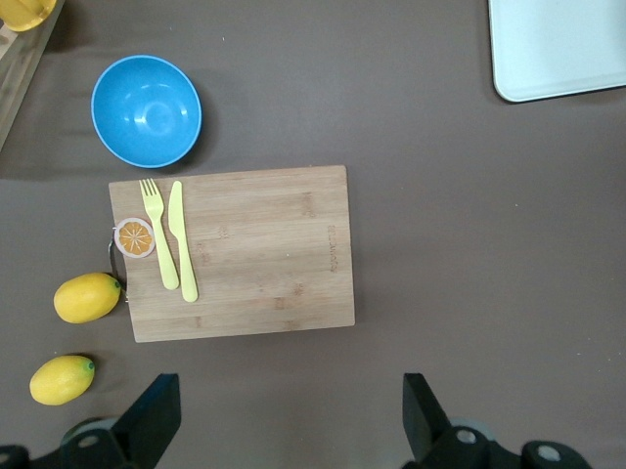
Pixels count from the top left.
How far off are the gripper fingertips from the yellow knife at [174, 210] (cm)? ~41.7 centimeters.
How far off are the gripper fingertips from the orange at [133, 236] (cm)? ~44.3 centimeters.
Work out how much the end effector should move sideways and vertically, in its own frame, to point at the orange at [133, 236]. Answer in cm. 24.6 centimeters left, 3.3 centimeters up.
